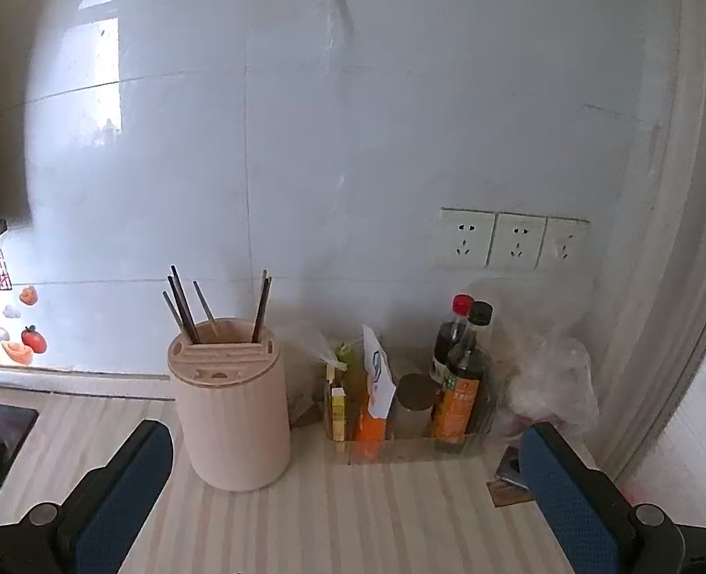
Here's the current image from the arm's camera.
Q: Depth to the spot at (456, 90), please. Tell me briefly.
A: The spot at (456, 90) sits about 468 mm away.
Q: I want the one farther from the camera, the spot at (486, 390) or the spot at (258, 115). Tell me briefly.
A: The spot at (486, 390), I'd say.
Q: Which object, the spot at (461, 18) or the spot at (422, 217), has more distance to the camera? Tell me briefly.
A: It would be the spot at (422, 217).
